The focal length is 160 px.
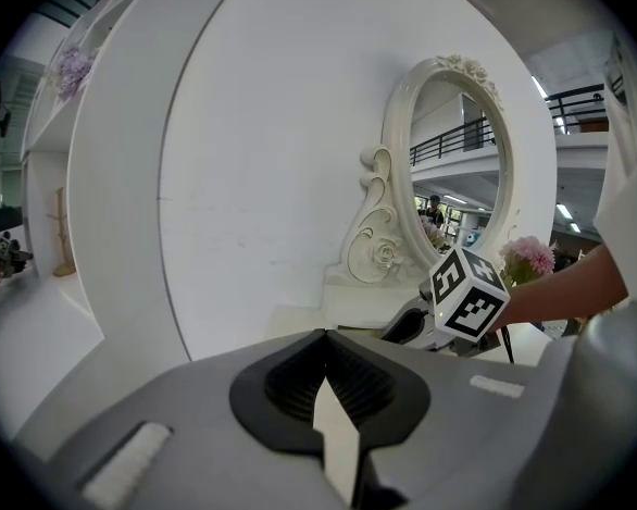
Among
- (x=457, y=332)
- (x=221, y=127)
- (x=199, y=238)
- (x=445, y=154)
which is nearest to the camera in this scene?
(x=457, y=332)

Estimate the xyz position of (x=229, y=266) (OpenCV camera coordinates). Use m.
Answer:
(-0.233, 0.032, 0.402)

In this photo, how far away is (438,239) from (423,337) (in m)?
0.535

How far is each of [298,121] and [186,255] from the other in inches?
17.65

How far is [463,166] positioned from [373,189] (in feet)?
15.541

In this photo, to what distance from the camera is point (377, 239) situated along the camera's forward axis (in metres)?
0.359

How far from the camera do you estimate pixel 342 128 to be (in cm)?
31.6

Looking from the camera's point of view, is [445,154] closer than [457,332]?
No

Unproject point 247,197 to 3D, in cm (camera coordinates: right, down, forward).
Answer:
(-16.7, -13.5, 35.6)

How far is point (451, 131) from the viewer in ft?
9.878

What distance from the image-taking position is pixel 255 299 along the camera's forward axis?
0.430 metres

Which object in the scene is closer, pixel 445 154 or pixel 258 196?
pixel 258 196

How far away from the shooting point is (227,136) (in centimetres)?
31.1

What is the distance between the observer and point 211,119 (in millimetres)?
292

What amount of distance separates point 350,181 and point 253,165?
225 mm

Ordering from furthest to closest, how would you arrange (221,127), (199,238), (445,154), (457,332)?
(445,154) → (199,238) → (221,127) → (457,332)

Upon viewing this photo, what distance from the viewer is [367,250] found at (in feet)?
1.189

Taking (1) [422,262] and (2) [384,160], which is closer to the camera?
(2) [384,160]

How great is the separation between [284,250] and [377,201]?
0.244 meters

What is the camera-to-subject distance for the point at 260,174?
0.343 metres

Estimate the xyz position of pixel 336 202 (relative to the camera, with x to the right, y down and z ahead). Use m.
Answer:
(0.041, -0.121, 0.366)

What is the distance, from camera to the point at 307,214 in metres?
0.373

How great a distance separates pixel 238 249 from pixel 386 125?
0.460 metres
